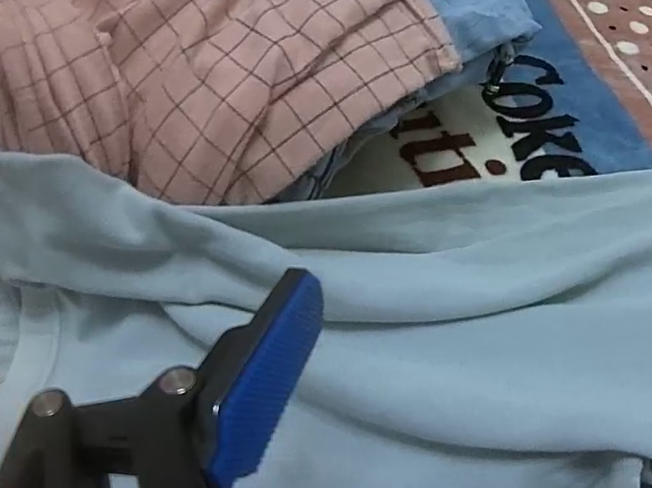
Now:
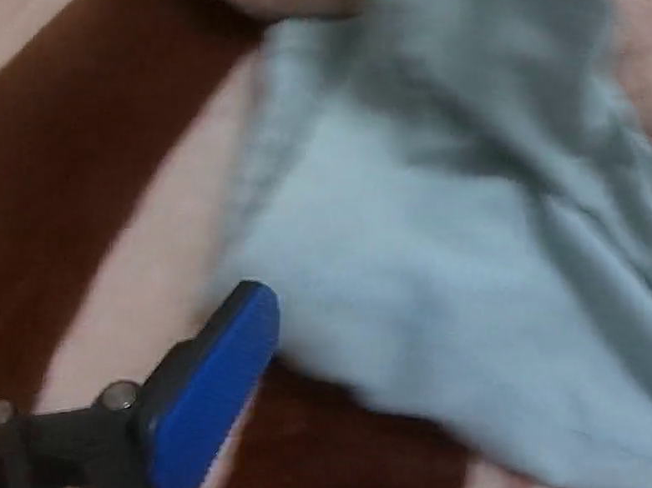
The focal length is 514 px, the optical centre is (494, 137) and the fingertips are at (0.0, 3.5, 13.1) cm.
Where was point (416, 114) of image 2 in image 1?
[62, 302]
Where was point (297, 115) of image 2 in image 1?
[8, 349]
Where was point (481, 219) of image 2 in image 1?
[132, 356]
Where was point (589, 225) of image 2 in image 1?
[217, 311]
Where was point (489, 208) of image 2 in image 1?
[132, 343]
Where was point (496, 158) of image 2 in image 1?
[117, 303]
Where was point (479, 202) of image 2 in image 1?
[123, 344]
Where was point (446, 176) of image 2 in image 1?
[104, 335]
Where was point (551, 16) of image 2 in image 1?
[37, 193]
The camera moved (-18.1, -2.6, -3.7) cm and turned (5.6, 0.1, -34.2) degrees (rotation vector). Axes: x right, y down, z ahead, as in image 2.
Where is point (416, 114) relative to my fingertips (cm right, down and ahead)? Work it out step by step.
Match in image 1: (62, 302)
Lens distortion: too large to triangulate
Estimated depth ≈ 19.7 cm
Right of the camera = (x - centre x) * depth / focal length = (416 - 494) * 19.7 / 514 = -3.0 cm
Down from the camera = (y - centre y) * depth / focal length = (114 - 137) * 19.7 / 514 = -0.9 cm
Offset = (right, down, depth) - fingertips = (-3.0, -0.9, 19.7) - (0.0, 3.5, 13.1) = (-3.0, -4.4, 6.6) cm
Between the fingers? no
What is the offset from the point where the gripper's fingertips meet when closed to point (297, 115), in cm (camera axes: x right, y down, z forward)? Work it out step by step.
Match in image 1: (8, 349)
Lens distortion: too large to triangulate
Estimated depth ≈ 17.0 cm
Right of the camera ≈ -6.9 cm
Down from the camera ≈ -0.8 cm
Offset = (right, down, depth) - fingertips = (-6.9, -0.8, 17.0) - (0.0, 3.5, 13.1) = (-6.9, -4.3, 3.9) cm
Between the fingers? no
